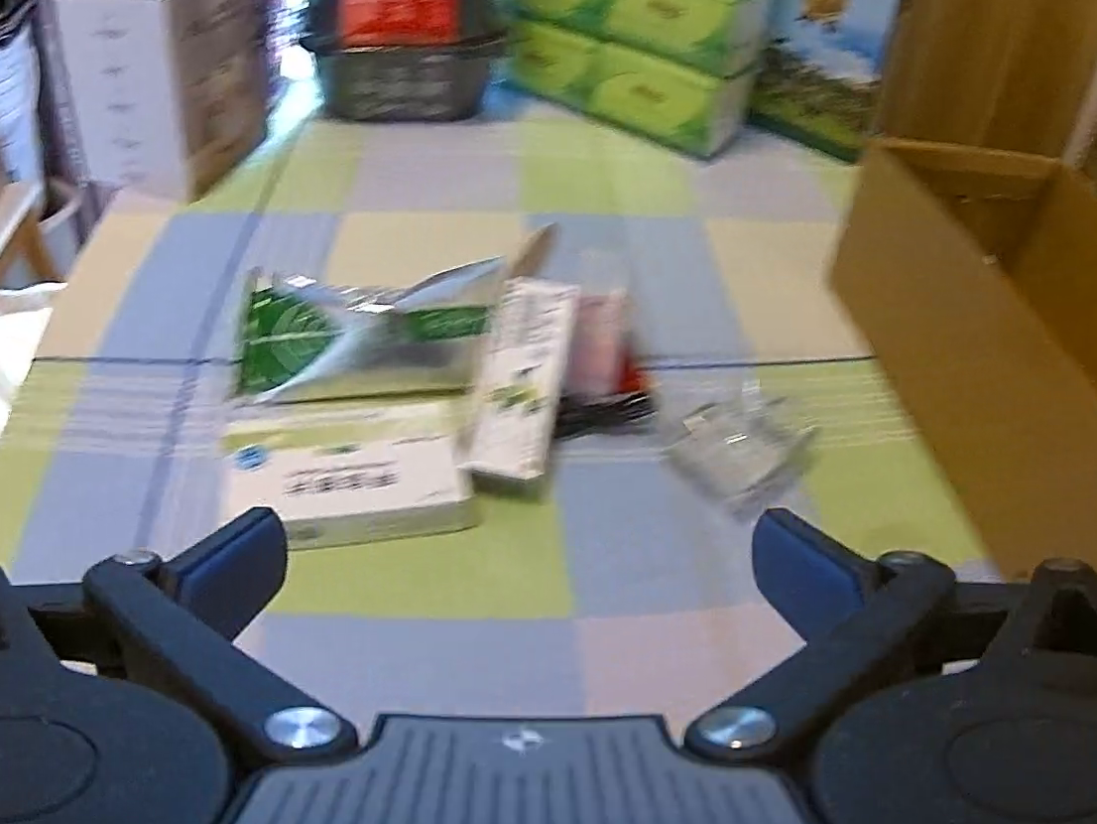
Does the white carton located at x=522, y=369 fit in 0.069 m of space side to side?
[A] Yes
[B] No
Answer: A
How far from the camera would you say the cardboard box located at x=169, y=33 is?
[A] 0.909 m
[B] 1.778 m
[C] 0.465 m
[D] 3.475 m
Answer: C
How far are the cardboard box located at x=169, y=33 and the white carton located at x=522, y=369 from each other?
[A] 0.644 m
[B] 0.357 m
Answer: B
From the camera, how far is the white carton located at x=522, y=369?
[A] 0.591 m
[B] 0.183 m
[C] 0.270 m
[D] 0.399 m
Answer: D
